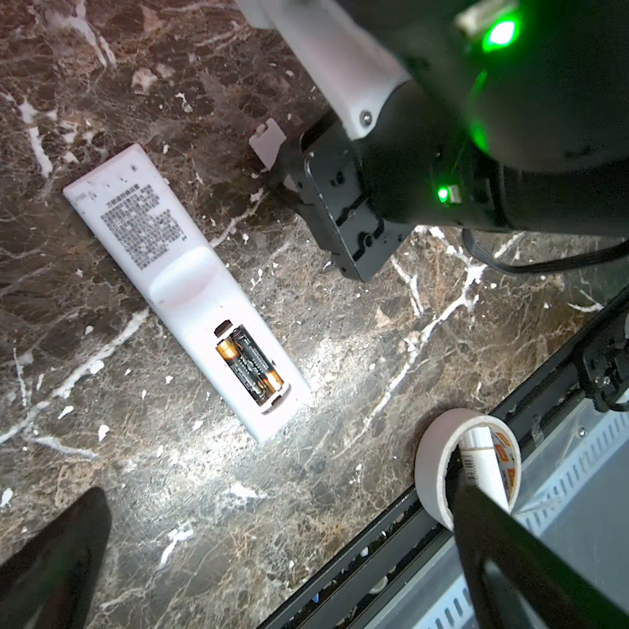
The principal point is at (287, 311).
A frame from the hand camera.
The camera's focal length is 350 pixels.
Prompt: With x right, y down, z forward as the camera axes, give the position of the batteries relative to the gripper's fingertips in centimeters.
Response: (-1.8, -1.6, 13.0)

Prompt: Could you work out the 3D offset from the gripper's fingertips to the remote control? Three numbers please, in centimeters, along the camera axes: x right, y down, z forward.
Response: (-5.5, -6.2, 11.5)

